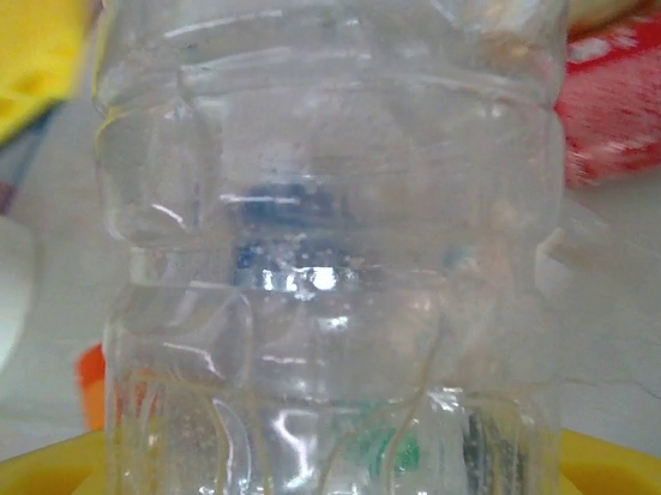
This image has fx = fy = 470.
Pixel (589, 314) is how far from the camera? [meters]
0.211

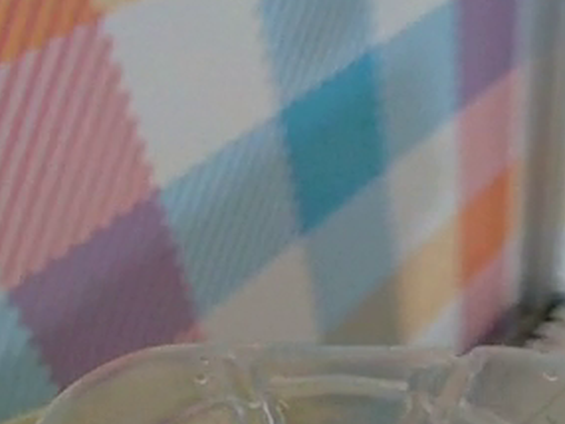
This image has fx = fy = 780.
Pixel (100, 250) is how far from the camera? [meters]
0.367

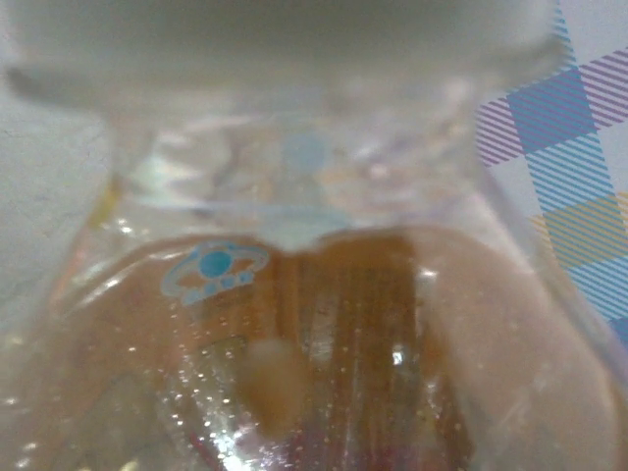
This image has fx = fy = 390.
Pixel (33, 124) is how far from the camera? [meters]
0.361

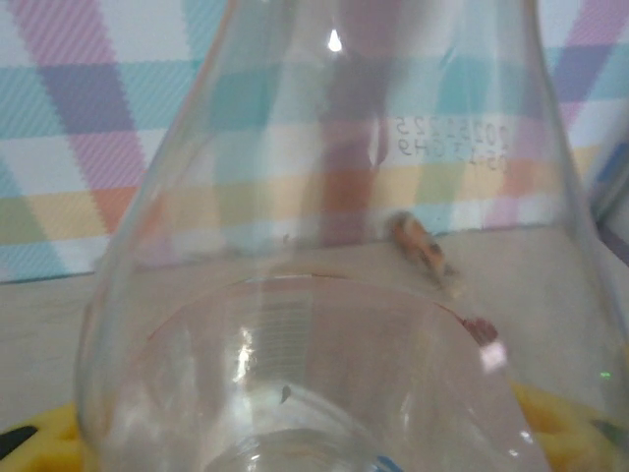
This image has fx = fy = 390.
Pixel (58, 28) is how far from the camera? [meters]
0.424

